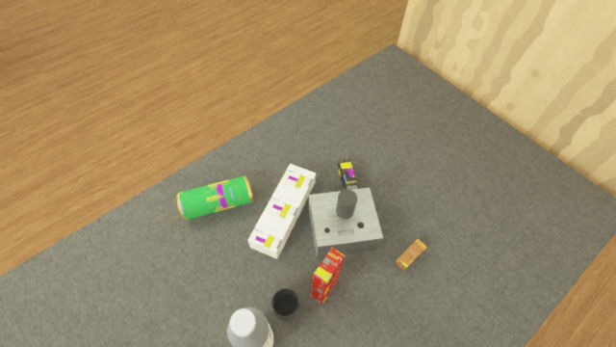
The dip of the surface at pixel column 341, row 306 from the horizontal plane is 0°.
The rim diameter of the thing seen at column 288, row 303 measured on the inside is 4.2 centimetres.
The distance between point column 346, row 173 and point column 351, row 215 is 11.6 centimetres.
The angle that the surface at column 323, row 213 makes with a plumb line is 90°.
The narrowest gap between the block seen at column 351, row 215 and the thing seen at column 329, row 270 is 3.1 centimetres.
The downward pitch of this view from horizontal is 58°.
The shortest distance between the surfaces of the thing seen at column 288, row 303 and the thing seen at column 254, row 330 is 1.9 centimetres.
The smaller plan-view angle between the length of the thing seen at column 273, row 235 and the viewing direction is 22°.
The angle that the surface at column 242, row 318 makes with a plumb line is 90°.
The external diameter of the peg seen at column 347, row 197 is 3.3 centimetres.
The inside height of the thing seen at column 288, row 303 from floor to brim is 3.2 centimetres.
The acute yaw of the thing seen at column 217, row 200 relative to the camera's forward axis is 71°.
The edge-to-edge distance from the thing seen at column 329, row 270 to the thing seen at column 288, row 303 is 2.3 centimetres.
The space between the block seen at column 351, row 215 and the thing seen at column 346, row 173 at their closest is 0.6 centimetres.
